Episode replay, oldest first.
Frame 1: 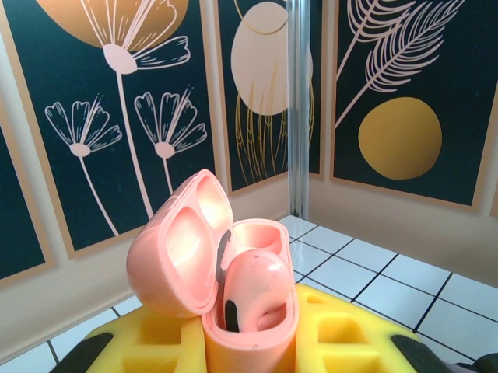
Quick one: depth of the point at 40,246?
475 mm.
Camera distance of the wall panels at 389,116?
Maybe 664 mm.
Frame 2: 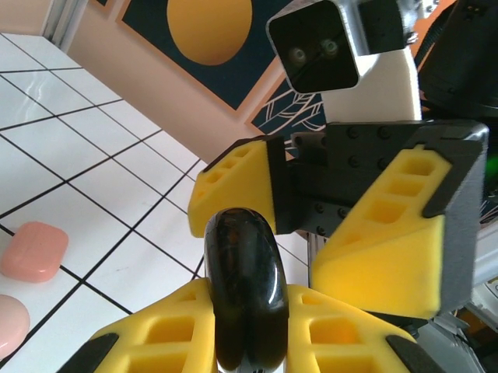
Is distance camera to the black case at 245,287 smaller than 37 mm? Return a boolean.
false
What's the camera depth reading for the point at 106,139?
The camera is 498 mm from the point at 106,139.
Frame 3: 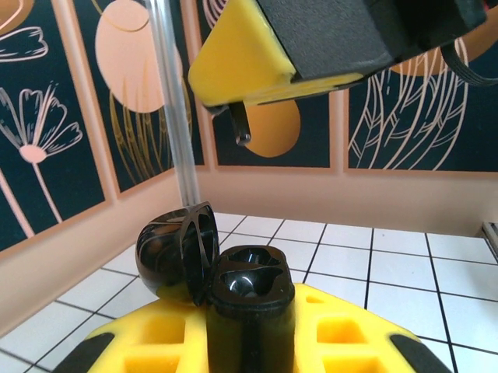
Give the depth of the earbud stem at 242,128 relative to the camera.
Roughly 120 mm from the viewpoint.
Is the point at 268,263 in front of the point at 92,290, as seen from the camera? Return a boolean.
true
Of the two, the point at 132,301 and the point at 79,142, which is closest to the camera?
The point at 132,301 is in front.
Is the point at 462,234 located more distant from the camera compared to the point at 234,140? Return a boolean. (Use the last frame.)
false
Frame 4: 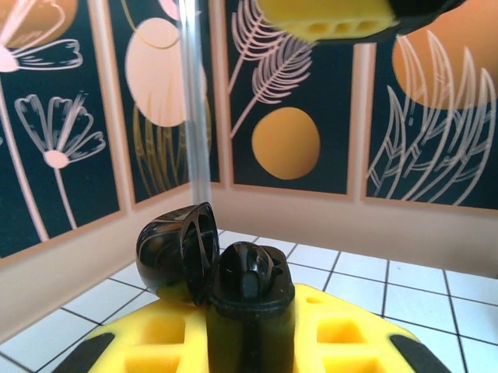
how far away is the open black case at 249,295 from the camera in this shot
Close to 63 mm.
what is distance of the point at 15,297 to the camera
Its depth is about 490 mm.
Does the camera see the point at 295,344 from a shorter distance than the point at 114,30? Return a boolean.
true
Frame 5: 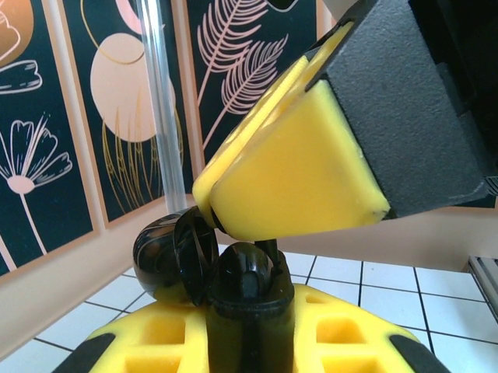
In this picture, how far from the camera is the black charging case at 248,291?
That's 63 mm.
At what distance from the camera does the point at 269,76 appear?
Depth: 711 mm.
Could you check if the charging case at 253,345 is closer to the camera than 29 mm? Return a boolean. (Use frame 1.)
false
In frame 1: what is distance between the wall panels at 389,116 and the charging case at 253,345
702 mm
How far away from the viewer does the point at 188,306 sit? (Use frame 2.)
It's 76 mm away.
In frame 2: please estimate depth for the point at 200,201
Roughly 149 mm.
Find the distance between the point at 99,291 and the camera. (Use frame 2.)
306 mm from the camera.
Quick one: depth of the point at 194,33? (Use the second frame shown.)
636 mm, roughly.
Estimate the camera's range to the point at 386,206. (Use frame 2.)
The depth is 99 mm.
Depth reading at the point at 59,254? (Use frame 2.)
Around 288 mm.
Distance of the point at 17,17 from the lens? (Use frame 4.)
It's 460 mm away.
